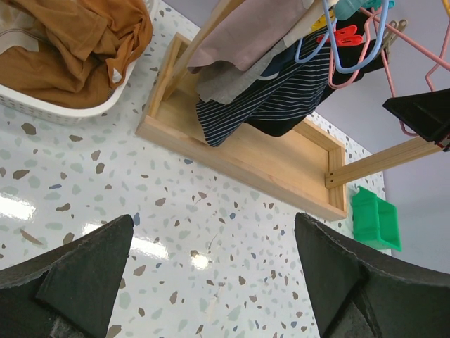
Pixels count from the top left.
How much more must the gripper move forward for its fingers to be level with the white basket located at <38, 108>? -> ~21.1 centimetres
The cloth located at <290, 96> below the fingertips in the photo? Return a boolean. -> false
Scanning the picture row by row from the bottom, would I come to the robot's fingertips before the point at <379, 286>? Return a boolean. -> false
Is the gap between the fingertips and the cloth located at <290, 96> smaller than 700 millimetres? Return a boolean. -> true
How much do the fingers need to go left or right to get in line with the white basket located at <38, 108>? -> left: 23.4 centimetres
